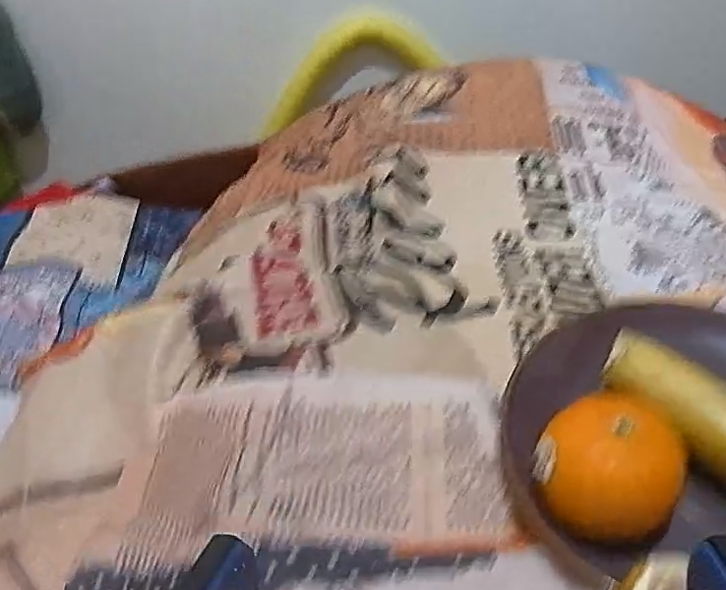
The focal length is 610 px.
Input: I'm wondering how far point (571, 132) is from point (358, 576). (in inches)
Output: It comes to 20.3 inches.
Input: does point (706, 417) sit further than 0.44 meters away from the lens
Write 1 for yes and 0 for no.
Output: 0
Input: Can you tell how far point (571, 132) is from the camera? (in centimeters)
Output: Looks like 59.0 centimeters.
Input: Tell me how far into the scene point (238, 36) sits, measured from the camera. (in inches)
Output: Approximately 54.9 inches.
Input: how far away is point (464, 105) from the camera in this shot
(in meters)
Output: 0.619 meters, roughly.
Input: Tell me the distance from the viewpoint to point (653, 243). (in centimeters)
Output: I'd say 45.0 centimeters.
